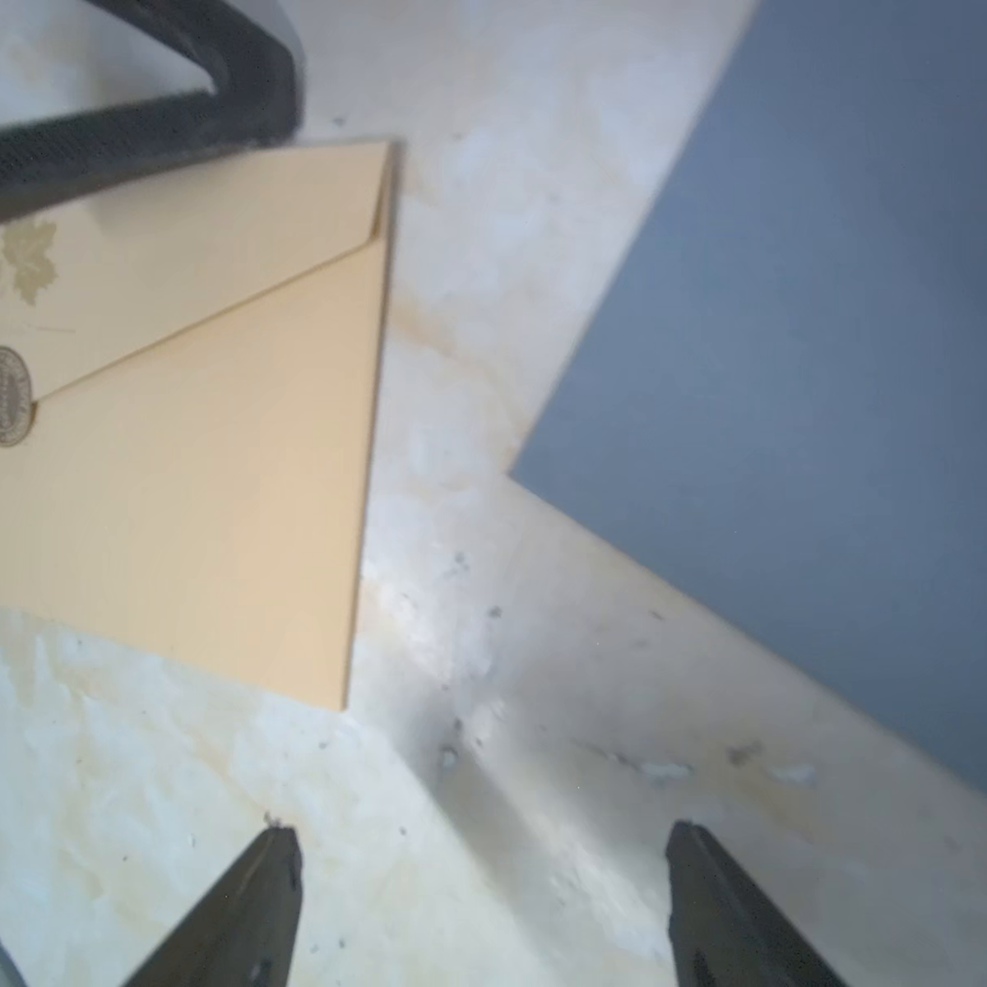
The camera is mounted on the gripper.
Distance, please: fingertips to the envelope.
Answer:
4.9 inches
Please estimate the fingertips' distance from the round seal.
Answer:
6.5 inches
